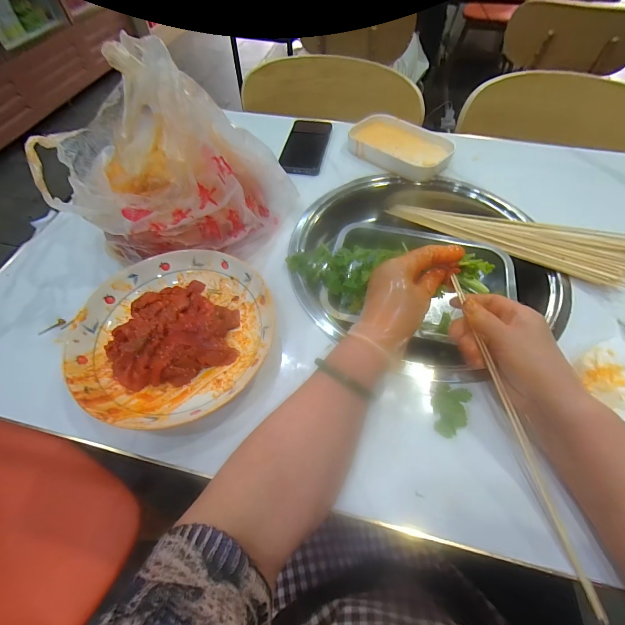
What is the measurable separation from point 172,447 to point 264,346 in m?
0.138

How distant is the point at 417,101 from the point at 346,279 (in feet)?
1.585

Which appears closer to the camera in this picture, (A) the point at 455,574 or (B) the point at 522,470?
(B) the point at 522,470

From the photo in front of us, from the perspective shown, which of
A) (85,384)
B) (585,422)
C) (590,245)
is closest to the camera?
(585,422)

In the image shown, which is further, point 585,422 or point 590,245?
point 590,245

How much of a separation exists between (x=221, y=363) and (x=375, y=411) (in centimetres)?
18.2

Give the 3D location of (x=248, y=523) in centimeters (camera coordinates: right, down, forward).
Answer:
(-4.7, 15.6, 23.6)

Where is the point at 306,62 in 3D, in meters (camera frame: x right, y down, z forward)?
(-0.013, -0.537, 0.687)

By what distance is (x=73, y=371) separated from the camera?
0.344 m

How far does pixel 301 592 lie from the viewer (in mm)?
420

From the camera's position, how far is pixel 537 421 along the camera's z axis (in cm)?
29.0

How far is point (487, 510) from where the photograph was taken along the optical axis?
30.0cm

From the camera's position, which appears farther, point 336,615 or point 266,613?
point 336,615

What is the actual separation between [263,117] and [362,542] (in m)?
0.858

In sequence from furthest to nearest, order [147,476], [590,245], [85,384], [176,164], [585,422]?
[147,476] > [590,245] > [85,384] > [176,164] > [585,422]

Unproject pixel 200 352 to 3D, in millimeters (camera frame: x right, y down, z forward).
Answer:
(-125, 45, 356)

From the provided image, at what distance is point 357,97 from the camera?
2.357 ft

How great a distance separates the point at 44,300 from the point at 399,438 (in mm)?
498

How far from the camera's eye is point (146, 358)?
1.152 feet

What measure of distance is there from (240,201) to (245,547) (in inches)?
13.79

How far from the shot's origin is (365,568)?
466 mm

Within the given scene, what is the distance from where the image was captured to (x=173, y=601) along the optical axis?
0.609 feet

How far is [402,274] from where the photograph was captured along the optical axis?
0.340m
